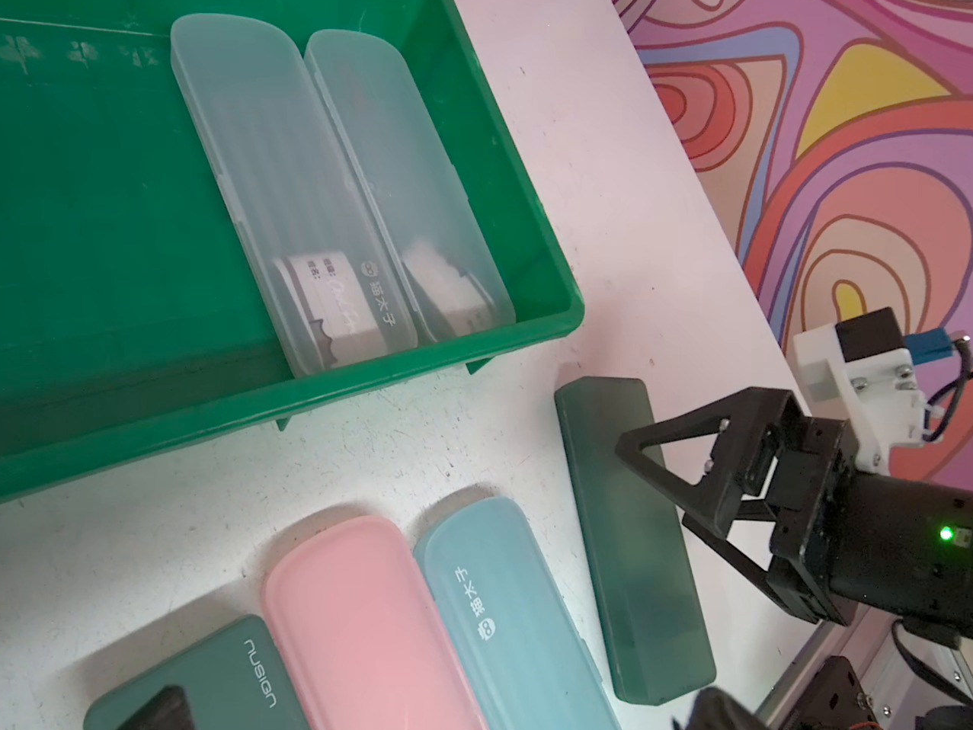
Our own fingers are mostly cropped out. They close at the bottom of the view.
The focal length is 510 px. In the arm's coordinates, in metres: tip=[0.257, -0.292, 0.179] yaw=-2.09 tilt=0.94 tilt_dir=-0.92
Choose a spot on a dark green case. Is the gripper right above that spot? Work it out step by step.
Dark green case: at (655, 633)
Where the gripper would land: (275, 675)
Offset right in the image ≈ 0.237 m
Offset up in the image ≈ 0.017 m
Image right, in the arm's axes = (cos(yaw), sin(yaw)) = (cos(-2.09), sin(-2.09)) = (-0.496, -0.868)
Image up, in the arm's axes = (-sin(yaw), cos(yaw)) = (0.868, -0.496)
Move = offset right × image right + offset up × image up = 0.237 × (-0.496, -0.868) + 0.017 × (0.868, -0.496) = (-0.103, -0.214) m
New position = tip + move = (0.257, -0.292) + (-0.103, -0.214) = (0.154, -0.506) m
Length of the move = √((-0.103)² + (-0.214)²) = 0.237 m
Lined up (within 0.02 m)? 0.237 ≥ 0.02, so no
